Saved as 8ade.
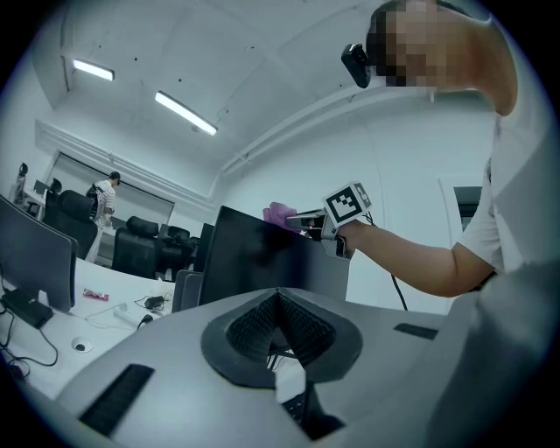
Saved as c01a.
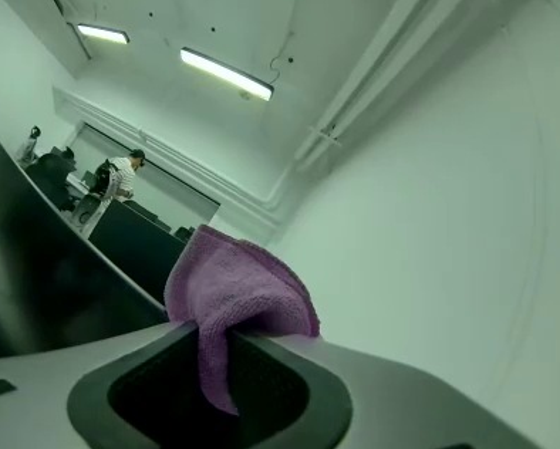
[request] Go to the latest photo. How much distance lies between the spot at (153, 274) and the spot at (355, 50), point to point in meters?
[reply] 2.49 m
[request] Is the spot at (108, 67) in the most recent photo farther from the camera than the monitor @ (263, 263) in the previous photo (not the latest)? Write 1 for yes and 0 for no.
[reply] 1
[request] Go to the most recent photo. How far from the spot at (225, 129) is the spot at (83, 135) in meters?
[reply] 3.09 m
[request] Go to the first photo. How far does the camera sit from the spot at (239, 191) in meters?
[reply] 2.87 m
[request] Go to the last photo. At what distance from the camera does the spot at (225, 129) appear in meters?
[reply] 3.43 m
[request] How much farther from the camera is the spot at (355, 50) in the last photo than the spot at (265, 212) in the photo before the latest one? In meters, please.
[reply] 1.41 m
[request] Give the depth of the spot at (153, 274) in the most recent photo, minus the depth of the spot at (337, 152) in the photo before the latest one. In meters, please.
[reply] -0.89 m
